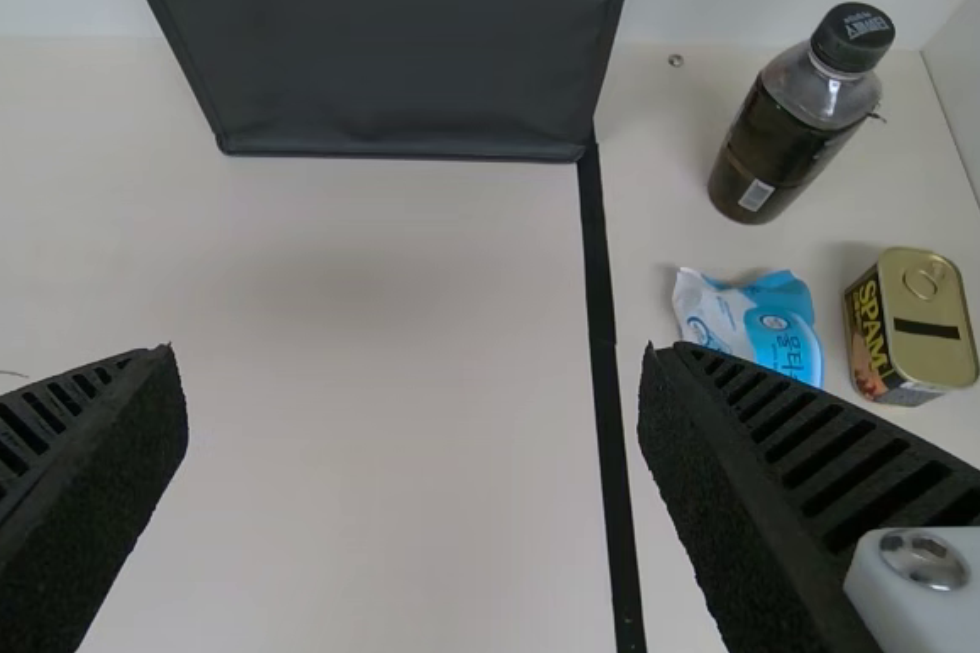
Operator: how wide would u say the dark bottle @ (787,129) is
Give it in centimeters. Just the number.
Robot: 7.2
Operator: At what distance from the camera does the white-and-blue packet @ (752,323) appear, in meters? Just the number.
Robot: 0.411
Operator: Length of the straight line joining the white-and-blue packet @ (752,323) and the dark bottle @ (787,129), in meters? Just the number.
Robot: 0.127
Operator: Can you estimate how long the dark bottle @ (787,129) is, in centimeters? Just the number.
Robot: 16.8
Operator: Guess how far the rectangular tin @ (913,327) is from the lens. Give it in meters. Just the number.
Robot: 0.428
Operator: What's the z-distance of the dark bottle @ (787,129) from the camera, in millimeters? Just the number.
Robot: 419
